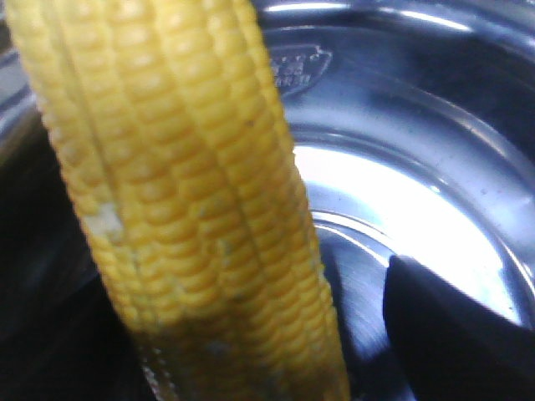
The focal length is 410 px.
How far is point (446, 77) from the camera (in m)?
0.13
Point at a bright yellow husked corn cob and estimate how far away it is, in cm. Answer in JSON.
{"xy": [160, 106], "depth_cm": 6.7}
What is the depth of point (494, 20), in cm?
11.2
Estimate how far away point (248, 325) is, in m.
0.08
